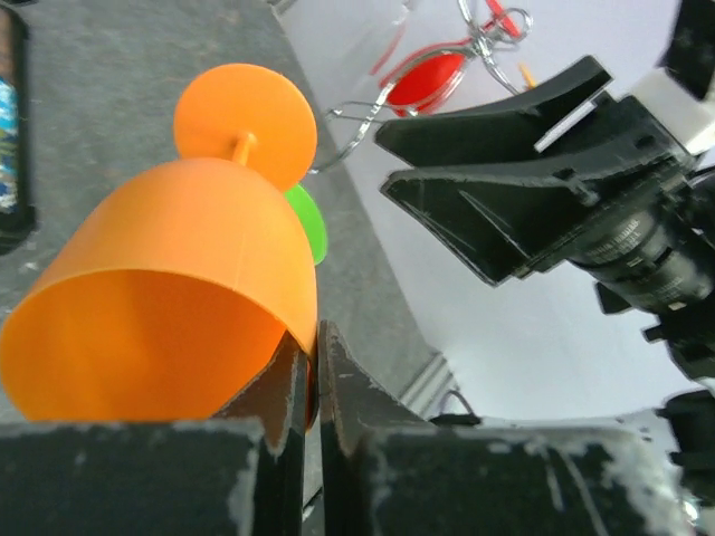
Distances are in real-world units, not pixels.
The distance separating point x=260, y=409 and point x=401, y=144 is roughly 8.4 inches.
Measured from the camera, point x=150, y=394 is 6.1 inches away.
The 3D distance between point x=22, y=333 and point x=150, y=394 comes to 1.8 inches.
distance from point x=16, y=386 to point x=708, y=201 is roughly 12.5 inches
The camera's distance to point x=708, y=201 is greater than its distance to point x=22, y=333 by 5.7 inches.
In camera coordinates, point x=227, y=237 has a depth of 4.8 inches.
